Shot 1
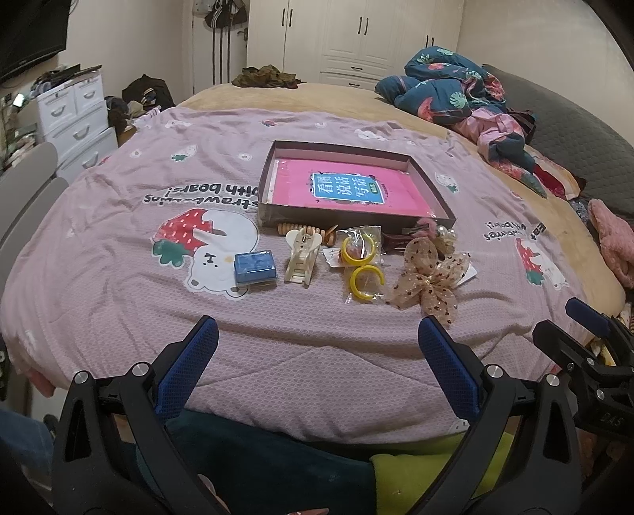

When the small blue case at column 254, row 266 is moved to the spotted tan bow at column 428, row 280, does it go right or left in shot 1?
Right
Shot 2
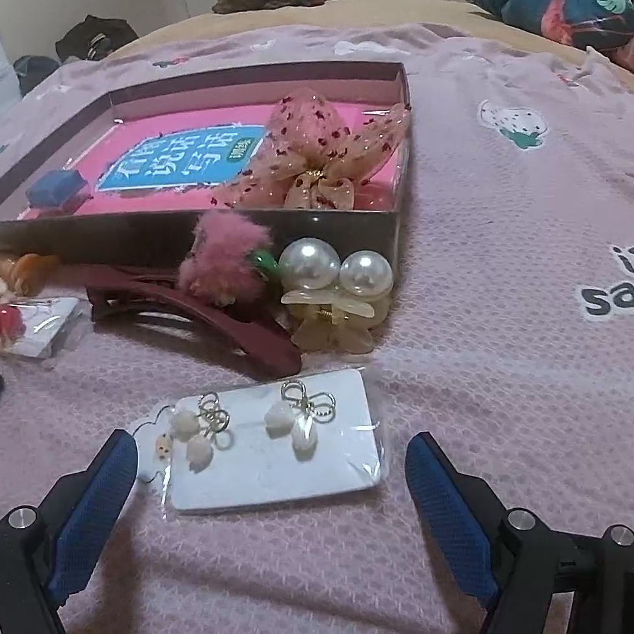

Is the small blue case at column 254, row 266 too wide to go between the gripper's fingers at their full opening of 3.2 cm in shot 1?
Yep
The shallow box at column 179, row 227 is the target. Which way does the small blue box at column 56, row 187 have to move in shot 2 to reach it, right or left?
Right
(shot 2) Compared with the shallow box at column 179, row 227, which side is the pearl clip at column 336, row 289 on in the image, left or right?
Right
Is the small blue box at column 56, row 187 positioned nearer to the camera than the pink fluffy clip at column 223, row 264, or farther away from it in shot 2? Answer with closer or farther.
Farther
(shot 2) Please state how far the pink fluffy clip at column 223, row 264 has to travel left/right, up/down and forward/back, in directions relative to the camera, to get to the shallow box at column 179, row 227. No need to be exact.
2 cm left, 2 cm up, 3 cm forward
